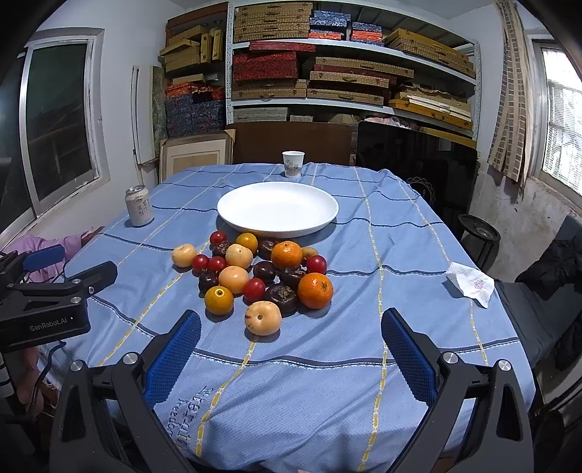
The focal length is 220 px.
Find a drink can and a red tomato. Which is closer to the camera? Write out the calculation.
Drink can: at (138, 204), depth ≈ 42.4 cm
Red tomato: at (253, 289), depth ≈ 27.7 cm
Compare the depths: 27.7 < 42.4
Closer to the camera: red tomato
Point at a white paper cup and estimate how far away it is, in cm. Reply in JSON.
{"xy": [291, 158], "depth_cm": 68.2}
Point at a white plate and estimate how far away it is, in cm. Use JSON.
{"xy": [265, 209], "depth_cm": 50.5}
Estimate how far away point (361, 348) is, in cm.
22.2
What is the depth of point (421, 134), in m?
1.192
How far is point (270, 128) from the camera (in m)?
1.403
